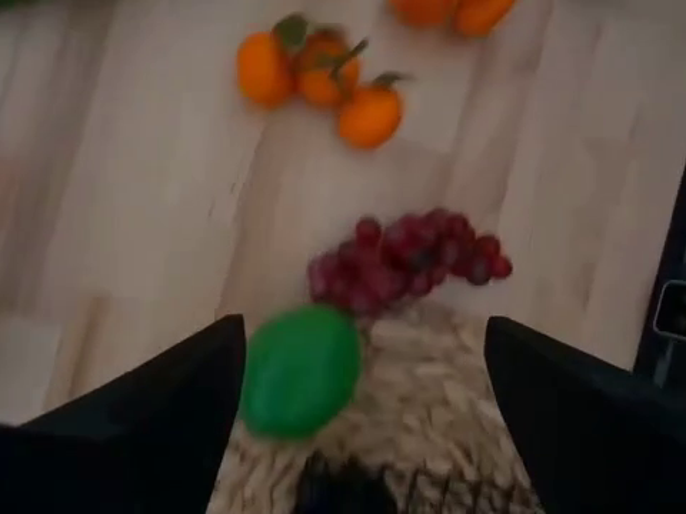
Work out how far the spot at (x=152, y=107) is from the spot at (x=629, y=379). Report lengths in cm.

30.8

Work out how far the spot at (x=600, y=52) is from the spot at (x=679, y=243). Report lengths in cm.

16.9

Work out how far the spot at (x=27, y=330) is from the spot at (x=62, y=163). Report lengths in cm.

11.0

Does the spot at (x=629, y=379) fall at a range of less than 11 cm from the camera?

yes

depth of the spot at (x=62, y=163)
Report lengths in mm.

292

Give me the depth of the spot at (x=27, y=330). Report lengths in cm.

29.0

